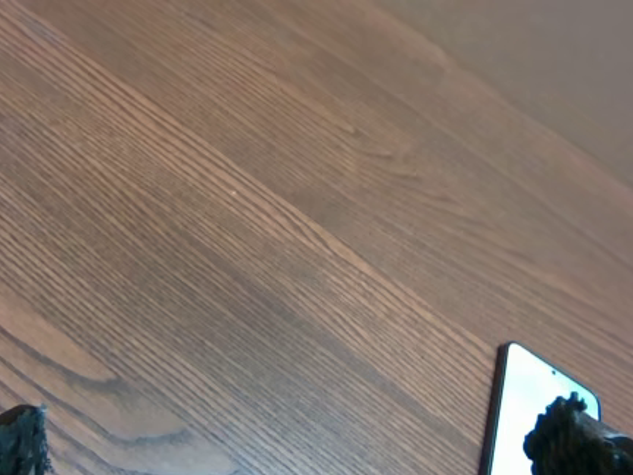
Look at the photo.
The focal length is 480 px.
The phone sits 27.3 cm from the gripper's fingertips.
